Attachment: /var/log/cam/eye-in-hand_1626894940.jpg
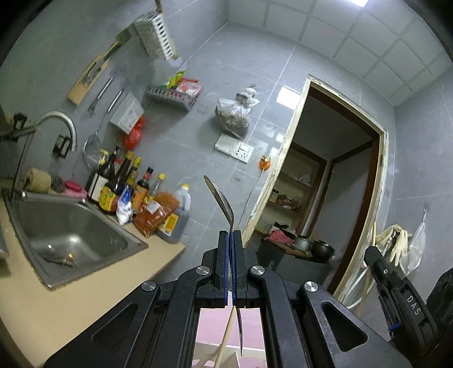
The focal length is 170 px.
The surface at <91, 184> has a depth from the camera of 0.564 m.
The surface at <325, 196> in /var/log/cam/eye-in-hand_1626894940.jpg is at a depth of 1.817 m.
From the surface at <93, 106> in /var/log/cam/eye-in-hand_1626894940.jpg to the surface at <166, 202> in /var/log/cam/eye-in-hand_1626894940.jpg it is 0.513 m.
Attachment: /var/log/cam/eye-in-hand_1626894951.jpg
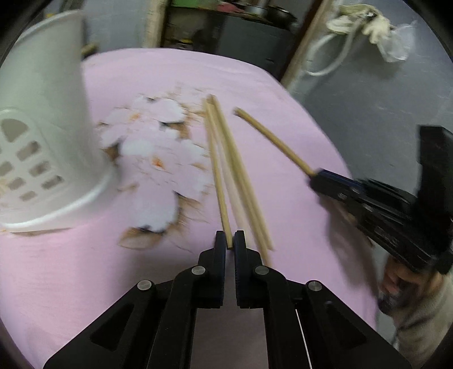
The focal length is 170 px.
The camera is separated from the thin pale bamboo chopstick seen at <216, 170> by 0.171 m.
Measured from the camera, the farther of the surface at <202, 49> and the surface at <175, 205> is the surface at <202, 49>.
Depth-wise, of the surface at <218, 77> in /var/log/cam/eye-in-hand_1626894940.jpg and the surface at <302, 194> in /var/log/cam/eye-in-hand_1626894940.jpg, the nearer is the surface at <218, 77> in /var/log/cam/eye-in-hand_1626894940.jpg.
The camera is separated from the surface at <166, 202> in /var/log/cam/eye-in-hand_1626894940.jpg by 0.675 m.
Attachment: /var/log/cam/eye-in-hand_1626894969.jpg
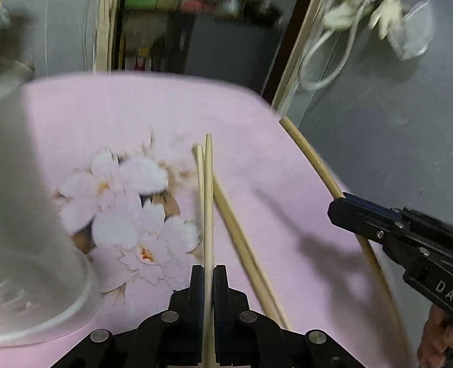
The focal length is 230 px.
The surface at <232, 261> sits 0.161 m from the camera.
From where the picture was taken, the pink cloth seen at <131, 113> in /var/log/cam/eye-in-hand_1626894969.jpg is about 0.261 m away.
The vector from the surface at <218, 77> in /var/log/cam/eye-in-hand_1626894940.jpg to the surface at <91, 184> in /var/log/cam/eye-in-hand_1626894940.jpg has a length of 0.857 m.
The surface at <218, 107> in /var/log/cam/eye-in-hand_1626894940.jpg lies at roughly 0.724 m from the camera.
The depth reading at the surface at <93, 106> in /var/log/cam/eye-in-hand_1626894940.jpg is 0.468 m.
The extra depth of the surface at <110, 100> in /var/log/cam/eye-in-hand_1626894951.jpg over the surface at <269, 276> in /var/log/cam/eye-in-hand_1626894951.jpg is 0.114 m.
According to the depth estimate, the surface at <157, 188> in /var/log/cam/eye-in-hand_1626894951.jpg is 0.144 m from the camera.
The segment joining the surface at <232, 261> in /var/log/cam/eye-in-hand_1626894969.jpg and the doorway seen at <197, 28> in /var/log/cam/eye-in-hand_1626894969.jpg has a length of 1.067 m.
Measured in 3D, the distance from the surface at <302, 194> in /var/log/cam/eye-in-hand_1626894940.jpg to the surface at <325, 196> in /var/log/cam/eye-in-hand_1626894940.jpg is 0.380 m.
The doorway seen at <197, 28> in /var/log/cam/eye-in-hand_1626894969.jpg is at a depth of 0.870 m.
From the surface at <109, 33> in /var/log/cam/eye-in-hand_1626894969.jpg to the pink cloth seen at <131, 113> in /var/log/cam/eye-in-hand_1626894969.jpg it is 0.507 m.
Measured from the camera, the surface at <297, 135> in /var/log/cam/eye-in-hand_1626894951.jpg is 0.239 m away.
